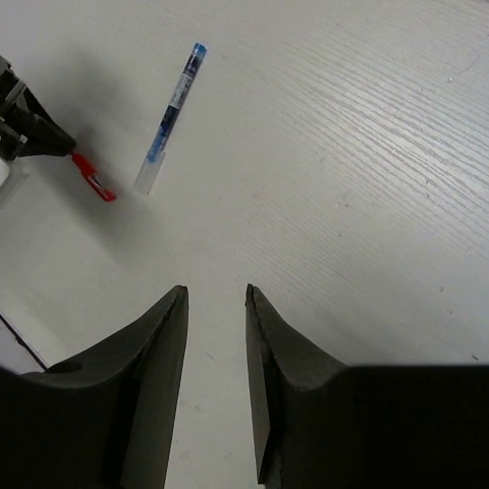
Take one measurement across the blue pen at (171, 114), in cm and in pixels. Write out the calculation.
Physical size ≈ 14.2 cm
Edge pixels: (140, 191), (201, 45)
Size in the image = √((201 - 140)² + (191 - 45)²) = 158 px
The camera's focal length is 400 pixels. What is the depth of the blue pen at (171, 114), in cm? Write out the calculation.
Depth = focal length · physical size / size in the image = 400 · 14.2 / 158 = 35.9 cm
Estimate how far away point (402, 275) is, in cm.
29.5
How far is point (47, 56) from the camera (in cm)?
42.7
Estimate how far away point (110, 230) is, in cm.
40.4
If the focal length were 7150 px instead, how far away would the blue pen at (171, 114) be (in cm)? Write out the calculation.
Depth = focal length · physical size / size in the image = 7150 · 14.2 / 158 = 642.6 cm
